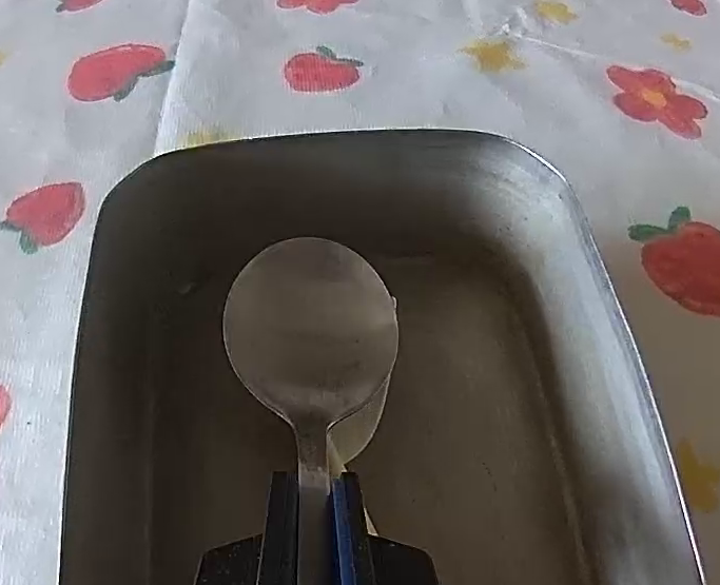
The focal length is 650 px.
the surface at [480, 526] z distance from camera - 16 cm.
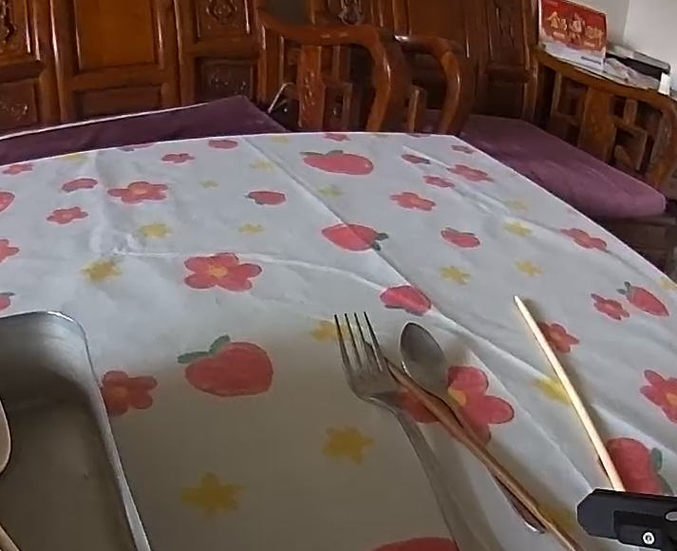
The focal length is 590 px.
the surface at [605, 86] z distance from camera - 136 cm.
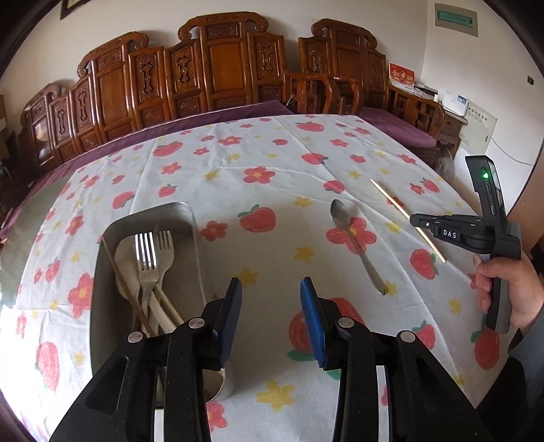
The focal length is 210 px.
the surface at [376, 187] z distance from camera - 34 cm.
